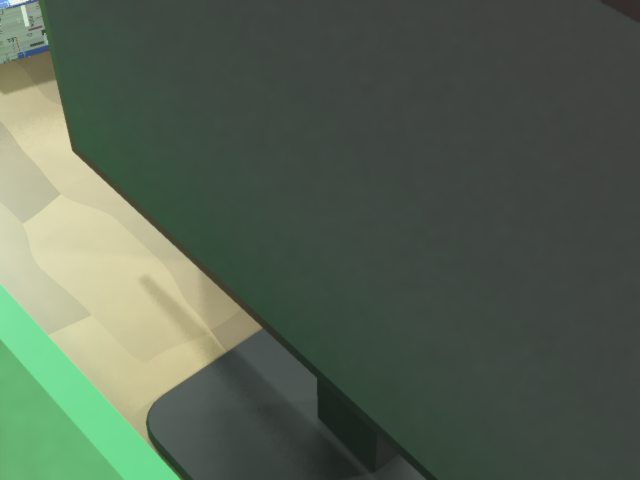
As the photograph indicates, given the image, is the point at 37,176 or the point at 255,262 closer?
the point at 255,262

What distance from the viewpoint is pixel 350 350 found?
2.073 ft

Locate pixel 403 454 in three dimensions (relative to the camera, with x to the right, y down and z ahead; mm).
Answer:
(47, 121, 647)

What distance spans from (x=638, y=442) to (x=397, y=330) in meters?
0.15

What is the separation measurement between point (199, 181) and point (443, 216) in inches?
8.79

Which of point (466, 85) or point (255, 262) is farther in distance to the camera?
point (255, 262)

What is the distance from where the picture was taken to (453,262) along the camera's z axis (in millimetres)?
505

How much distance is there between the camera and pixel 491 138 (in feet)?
1.45

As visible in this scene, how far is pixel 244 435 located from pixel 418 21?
0.37 meters

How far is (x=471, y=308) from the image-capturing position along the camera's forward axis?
0.51 meters

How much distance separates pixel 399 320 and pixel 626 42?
239 millimetres

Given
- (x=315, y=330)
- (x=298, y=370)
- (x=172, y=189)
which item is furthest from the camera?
(x=298, y=370)

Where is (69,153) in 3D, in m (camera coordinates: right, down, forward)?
(-0.204, -0.071, 0.934)

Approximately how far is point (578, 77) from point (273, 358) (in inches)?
16.92

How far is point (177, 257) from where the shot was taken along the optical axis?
2.805 ft

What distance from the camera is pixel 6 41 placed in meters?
1.00

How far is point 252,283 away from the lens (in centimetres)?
69.2

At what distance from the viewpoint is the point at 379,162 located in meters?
0.51

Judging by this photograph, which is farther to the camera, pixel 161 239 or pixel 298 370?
pixel 161 239

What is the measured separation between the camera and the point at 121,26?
65.4 cm

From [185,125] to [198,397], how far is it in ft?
0.65

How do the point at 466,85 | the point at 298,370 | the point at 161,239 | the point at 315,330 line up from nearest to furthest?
the point at 466,85 < the point at 315,330 < the point at 298,370 < the point at 161,239

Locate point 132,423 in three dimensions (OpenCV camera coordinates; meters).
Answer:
(-0.123, 0.121, 0.754)
